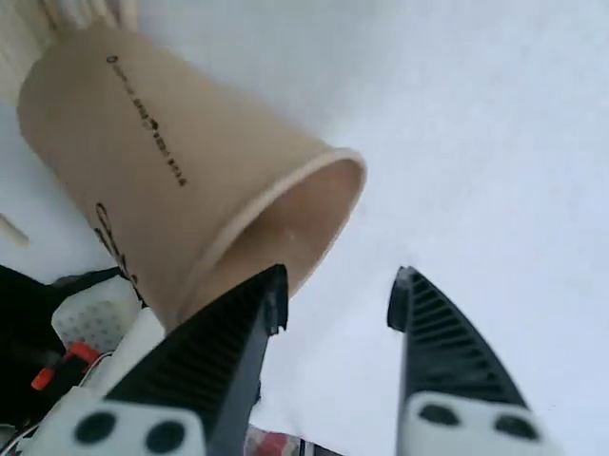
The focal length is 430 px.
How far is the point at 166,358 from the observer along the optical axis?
9.4 centimetres

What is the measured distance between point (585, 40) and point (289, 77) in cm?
9.4

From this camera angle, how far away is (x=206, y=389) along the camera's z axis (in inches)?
3.44

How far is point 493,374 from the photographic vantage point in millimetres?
87

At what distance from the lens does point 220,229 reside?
99 mm

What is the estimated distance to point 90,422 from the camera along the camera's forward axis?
7.5 centimetres

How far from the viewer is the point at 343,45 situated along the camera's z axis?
145 mm

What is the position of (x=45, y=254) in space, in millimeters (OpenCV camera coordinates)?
(-136, 17, 233)

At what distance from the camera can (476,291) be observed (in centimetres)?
19.6

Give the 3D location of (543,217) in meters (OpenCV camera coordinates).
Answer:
(0.095, -0.002, 0.169)

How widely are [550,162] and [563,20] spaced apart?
0.160 ft

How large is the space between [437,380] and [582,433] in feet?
0.733

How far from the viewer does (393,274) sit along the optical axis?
0.653 ft

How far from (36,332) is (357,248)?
215 mm

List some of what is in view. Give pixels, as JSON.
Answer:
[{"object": "cup", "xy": [172, 157]}]

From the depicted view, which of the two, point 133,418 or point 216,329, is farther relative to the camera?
point 216,329

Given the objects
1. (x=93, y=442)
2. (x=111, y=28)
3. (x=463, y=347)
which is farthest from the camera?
(x=111, y=28)

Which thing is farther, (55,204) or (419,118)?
(55,204)
